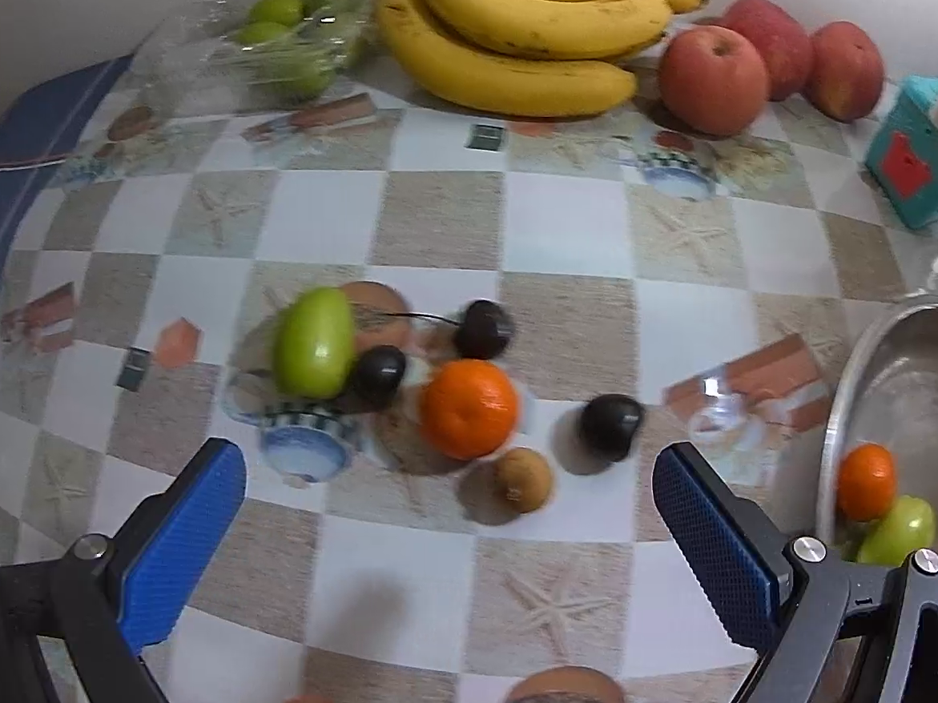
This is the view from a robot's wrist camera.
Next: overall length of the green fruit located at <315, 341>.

5 cm

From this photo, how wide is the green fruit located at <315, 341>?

3 cm

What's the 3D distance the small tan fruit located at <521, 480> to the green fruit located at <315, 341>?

10 cm

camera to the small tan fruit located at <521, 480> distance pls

17 cm

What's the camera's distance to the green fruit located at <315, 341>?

20 cm

